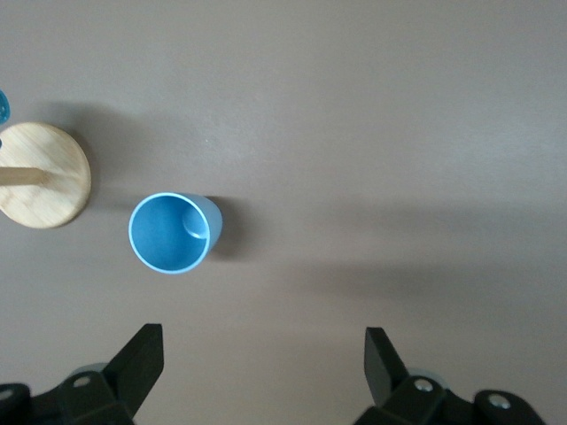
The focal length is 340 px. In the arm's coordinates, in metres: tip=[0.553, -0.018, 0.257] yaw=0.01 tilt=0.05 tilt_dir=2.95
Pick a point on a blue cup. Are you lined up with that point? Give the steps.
Blue cup: pixel (174, 229)
Spot straight below the gripper: (289, 250)
Error right in the picture ~ -0.135 m
Error up in the picture ~ 0.029 m
Picture right, in the arm's axes = (cos(yaw), sin(yaw)) = (cos(0.01), sin(0.01)) = (1.000, 0.010)
Picture up, in the arm's axes = (-sin(yaw), cos(yaw)) = (-0.010, 1.000)
Move = error right * picture right + error up * picture up = -0.135 * (1.000, 0.010) + 0.029 * (-0.010, 1.000) = (-0.135, 0.028) m
Target = tip + move = (0.553, -0.018) + (-0.135, 0.028) = (0.418, 0.010) m
Distance to move = sqrt((-0.135)**2 + 0.028**2) = 0.138 m
Lined up (within 0.02 m)? 0.138 >= 0.02, so no
